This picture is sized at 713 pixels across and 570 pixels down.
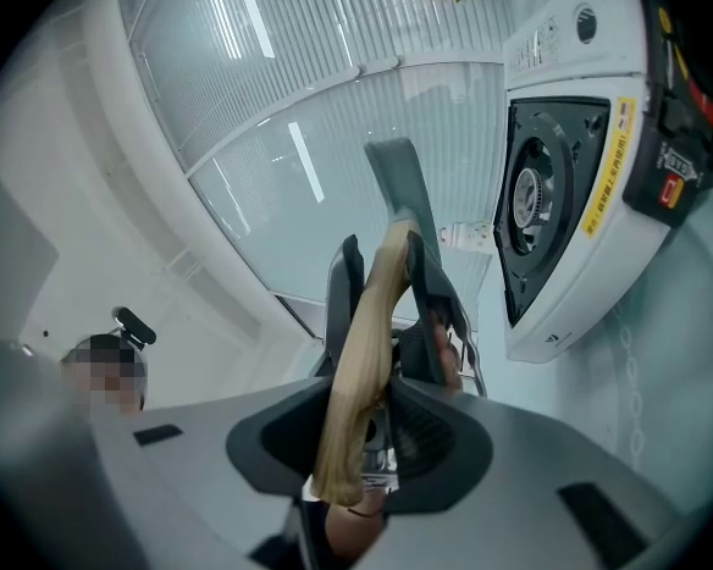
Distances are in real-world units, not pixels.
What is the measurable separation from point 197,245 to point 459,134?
2268mm

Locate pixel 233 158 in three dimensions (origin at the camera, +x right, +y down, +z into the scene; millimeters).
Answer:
(-563, -583, 658)

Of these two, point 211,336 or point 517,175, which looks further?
point 211,336

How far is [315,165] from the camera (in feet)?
1.923

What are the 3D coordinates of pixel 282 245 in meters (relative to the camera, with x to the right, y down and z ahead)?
(-0.430, -0.228, 1.022)

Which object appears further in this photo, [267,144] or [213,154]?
[213,154]

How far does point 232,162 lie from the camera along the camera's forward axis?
68.0 cm

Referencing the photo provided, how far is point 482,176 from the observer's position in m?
0.416

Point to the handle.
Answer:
(365, 342)

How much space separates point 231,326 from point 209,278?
727 millimetres

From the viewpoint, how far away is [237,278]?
1.734 metres

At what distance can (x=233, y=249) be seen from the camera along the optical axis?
127.6 cm

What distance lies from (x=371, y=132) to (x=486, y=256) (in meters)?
0.592

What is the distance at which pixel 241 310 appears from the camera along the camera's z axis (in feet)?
8.215

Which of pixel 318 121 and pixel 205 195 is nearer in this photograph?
pixel 318 121

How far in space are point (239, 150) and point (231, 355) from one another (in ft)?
8.881

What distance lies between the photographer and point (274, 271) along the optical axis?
1.303m

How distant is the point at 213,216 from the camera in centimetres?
106.9
